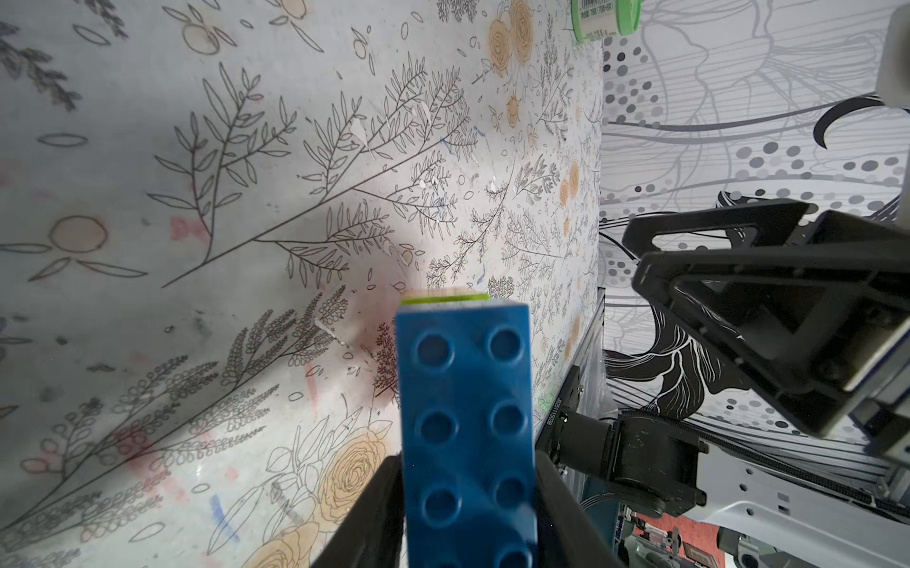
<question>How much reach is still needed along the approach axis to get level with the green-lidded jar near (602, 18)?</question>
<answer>321 millimeters</answer>
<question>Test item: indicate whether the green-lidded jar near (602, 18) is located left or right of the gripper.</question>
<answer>right</answer>
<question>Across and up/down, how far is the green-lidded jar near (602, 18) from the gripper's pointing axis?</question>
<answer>right by 136 millimeters, up by 164 millimeters</answer>
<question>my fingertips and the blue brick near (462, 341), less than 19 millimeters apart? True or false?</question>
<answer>false</answer>
